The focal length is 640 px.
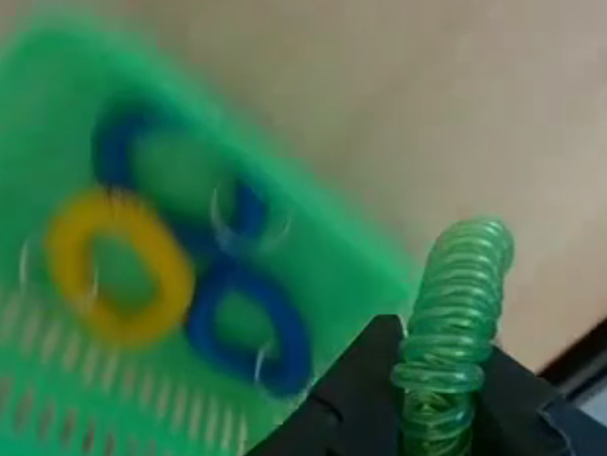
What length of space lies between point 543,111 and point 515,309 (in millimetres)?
81

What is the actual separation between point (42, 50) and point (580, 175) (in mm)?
170

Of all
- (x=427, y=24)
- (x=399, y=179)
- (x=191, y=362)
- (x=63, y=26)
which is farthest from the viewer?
(x=191, y=362)

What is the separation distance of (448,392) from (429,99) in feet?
0.425

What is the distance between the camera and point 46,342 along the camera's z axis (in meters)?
0.204

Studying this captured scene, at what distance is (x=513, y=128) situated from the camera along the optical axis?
199 millimetres

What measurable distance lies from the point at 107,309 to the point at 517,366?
15.7 cm

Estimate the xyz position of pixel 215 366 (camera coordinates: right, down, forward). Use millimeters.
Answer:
(-30, 48, 224)

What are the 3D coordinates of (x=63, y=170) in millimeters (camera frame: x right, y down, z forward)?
(-69, -17, 189)

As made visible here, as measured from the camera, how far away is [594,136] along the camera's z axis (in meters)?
0.203

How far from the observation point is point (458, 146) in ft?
0.657

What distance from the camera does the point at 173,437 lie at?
0.723ft

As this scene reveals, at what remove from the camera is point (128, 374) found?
218 millimetres

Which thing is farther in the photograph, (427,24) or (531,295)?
(531,295)

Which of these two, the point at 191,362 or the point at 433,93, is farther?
the point at 191,362

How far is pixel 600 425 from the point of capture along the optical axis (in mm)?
65

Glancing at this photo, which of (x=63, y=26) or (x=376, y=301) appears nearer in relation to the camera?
(x=63, y=26)

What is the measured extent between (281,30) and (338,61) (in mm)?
18

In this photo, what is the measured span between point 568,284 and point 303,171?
114 millimetres

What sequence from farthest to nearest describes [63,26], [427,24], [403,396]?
[427,24], [63,26], [403,396]

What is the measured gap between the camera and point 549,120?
7.82 inches

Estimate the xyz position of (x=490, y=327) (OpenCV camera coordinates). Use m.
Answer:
(0.025, 0.013, 0.082)

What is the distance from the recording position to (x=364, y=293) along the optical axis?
22.2 centimetres
